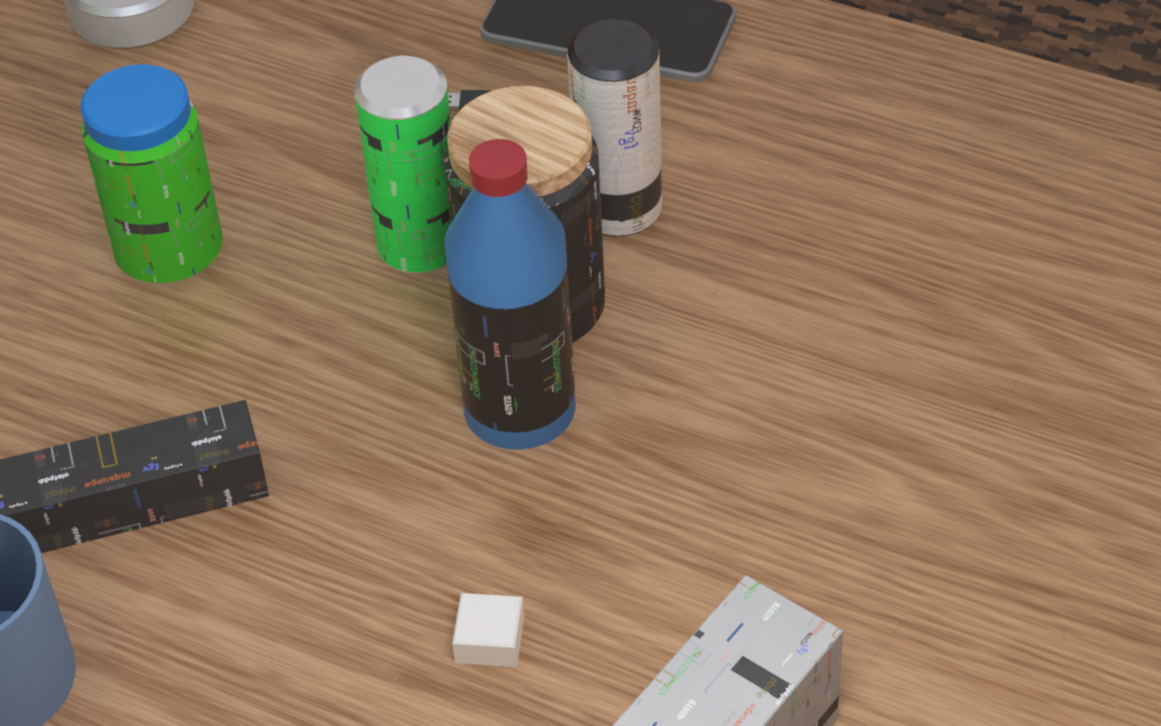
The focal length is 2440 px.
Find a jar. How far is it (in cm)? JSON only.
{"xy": [151, 173], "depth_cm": 140.7}
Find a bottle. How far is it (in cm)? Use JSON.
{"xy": [510, 304], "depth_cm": 129.3}
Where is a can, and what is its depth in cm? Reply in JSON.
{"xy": [405, 160], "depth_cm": 140.2}
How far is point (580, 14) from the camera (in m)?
1.620
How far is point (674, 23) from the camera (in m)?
1.611
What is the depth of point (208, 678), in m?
1.286
